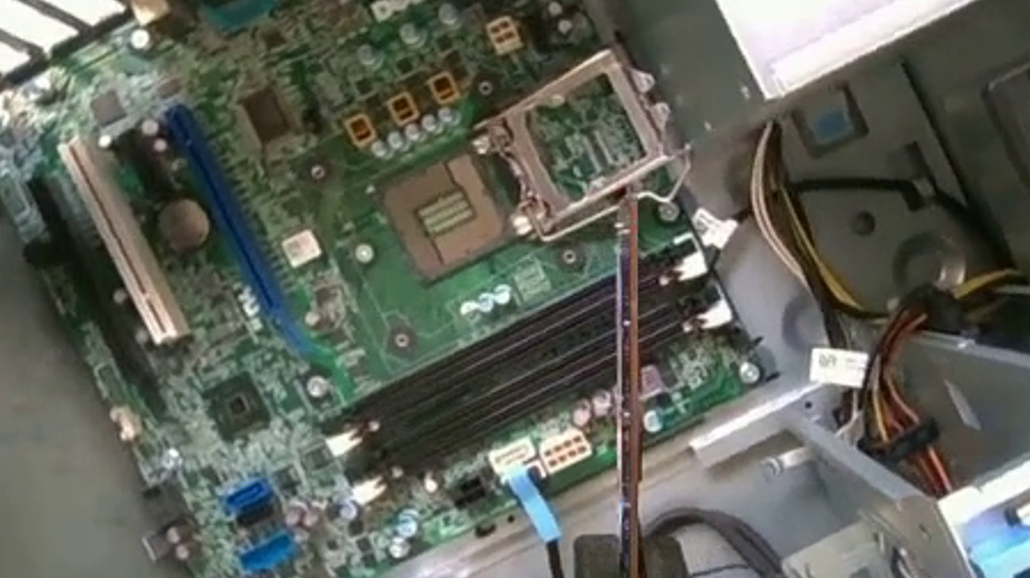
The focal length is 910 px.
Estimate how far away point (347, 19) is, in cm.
35.8
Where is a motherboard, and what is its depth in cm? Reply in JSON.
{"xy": [313, 216], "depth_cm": 36.1}
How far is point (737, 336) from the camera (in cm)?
36.0
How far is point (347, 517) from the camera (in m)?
0.356
